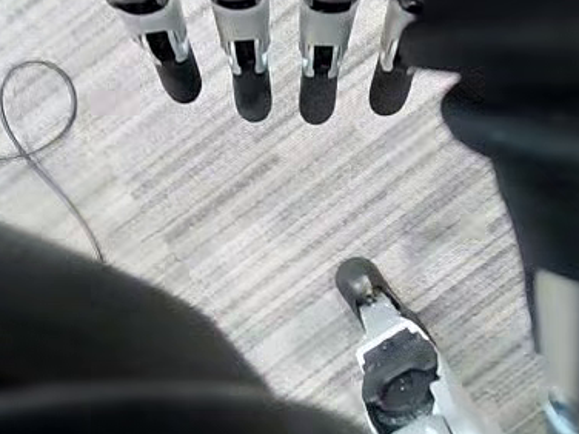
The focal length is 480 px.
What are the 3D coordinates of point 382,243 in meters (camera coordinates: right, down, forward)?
(0.112, 0.032, 0.572)

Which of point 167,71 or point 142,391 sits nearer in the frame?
point 142,391

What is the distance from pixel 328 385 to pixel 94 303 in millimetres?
499

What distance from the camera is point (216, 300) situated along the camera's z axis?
576 mm

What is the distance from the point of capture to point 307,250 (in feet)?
1.890

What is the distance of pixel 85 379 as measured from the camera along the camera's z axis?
92mm

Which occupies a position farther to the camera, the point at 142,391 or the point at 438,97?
the point at 438,97

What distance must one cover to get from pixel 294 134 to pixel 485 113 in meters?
0.519

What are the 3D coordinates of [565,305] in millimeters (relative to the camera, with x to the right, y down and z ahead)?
(56, 18, 97)

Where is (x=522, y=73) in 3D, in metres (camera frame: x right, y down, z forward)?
(0.030, -0.018, 0.061)

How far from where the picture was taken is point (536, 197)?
7.4 cm

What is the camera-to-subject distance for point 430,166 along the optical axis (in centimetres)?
57.1

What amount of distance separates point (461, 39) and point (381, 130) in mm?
526

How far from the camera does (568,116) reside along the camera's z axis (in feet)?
0.210

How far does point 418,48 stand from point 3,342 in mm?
93

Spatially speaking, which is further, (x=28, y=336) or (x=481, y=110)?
(x=28, y=336)

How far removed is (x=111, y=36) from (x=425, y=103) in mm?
385

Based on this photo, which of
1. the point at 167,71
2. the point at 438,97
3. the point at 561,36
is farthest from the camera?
the point at 438,97

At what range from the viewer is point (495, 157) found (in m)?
0.072

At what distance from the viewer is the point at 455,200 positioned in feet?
1.868

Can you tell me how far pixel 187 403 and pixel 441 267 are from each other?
1.698 feet

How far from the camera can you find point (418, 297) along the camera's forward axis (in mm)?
570

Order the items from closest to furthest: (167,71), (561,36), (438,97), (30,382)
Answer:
(561,36) → (30,382) → (167,71) → (438,97)
